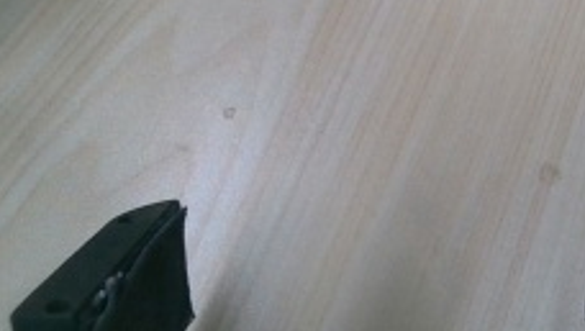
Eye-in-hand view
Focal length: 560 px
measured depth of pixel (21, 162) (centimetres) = 13.7
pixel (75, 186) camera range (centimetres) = 13.5
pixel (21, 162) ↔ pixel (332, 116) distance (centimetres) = 7.6
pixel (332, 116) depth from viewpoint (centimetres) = 14.5
